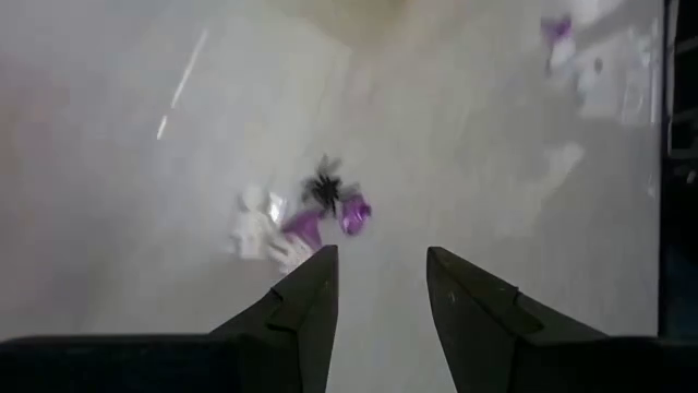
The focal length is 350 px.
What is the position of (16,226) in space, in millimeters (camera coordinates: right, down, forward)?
(-130, 10, 136)

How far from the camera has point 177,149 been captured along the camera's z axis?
16.4 cm

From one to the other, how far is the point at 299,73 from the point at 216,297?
0.12 metres

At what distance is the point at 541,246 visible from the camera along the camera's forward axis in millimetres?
260

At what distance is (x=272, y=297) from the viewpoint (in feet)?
0.24

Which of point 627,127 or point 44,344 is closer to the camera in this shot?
point 44,344

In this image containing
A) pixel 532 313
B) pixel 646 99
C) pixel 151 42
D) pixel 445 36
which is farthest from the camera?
pixel 646 99

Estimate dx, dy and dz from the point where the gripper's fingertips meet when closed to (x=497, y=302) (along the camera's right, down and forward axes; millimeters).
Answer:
(19, 1, -40)

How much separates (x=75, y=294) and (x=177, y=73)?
0.346 feet

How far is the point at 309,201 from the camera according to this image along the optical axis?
0.614 feet

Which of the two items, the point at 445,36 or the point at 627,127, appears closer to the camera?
the point at 445,36

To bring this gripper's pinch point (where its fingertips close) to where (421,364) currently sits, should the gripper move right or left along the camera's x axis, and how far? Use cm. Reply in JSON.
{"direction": "right", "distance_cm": 3.0}

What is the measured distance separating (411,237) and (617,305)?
0.696ft

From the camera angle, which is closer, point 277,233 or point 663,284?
point 277,233

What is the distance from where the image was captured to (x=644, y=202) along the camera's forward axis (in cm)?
32.6

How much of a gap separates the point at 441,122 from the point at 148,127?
0.17 m

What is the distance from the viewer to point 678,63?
1.190 feet

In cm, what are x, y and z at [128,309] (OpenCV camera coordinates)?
(-9.5, 4.6, 14.8)

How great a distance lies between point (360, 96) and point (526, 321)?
170mm

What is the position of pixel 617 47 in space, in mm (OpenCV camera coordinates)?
(257, -148, 338)

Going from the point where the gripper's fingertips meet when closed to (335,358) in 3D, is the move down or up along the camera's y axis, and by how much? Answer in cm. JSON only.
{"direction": "down", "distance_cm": 6.3}

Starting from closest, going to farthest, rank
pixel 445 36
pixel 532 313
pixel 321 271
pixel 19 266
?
pixel 532 313 → pixel 321 271 → pixel 19 266 → pixel 445 36

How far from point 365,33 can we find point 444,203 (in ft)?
0.38

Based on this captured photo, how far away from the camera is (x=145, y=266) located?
15.3cm

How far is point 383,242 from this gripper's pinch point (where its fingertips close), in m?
0.10

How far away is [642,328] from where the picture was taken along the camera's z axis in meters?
0.30

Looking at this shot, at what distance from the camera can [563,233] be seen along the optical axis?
27.2 cm
